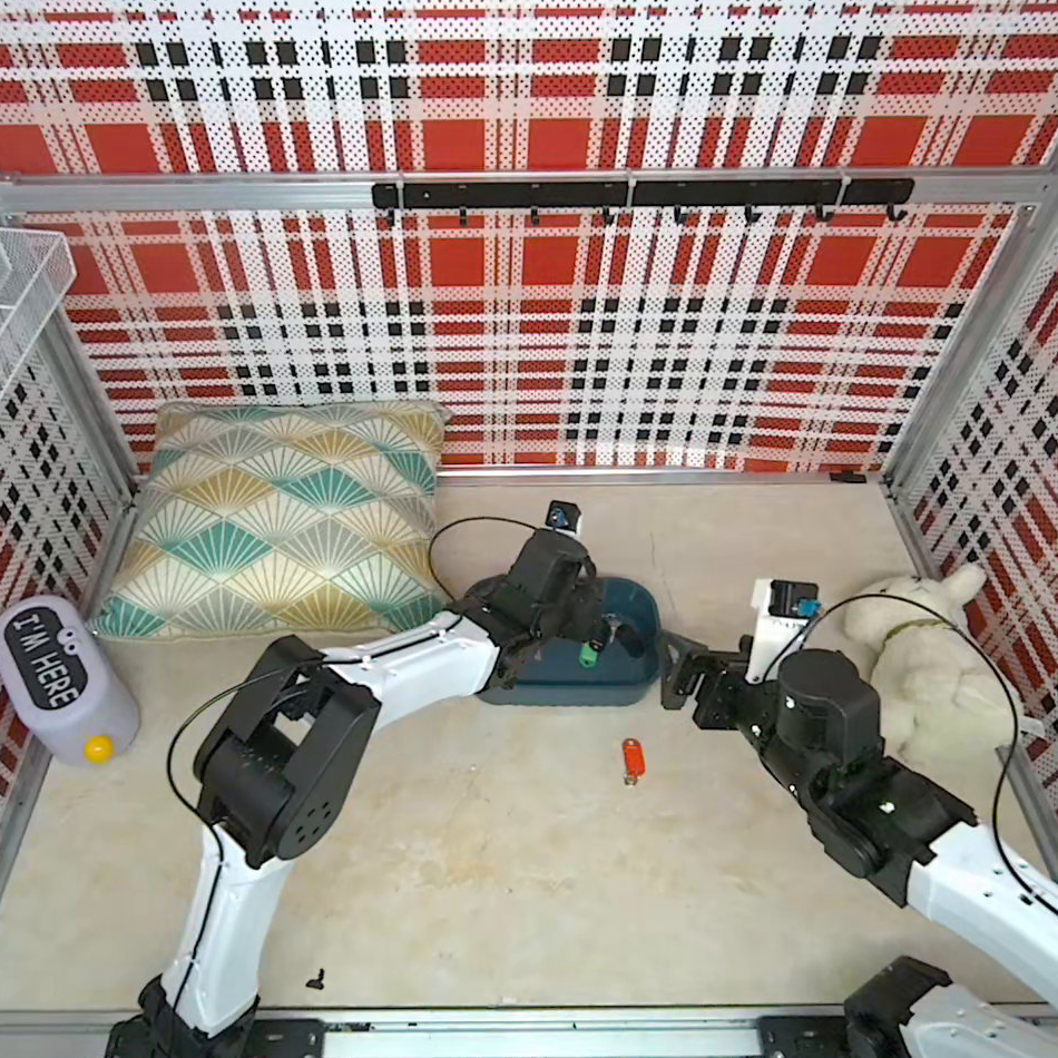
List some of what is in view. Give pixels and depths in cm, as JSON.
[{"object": "lavender I'm here jug", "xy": [74, 701], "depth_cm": 87.6}, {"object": "black hook rail", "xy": [823, 194], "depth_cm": 90.1}]
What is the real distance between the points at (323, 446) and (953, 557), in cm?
88.9
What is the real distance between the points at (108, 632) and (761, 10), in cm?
94.8
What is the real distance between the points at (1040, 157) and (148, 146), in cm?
98.6
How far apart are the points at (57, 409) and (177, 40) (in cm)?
50.9
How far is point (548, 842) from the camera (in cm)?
90.1
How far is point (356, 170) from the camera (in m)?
0.921
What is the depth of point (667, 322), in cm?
109.3
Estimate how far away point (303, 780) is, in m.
0.535
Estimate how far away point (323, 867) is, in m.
0.870
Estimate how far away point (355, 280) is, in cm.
102.9
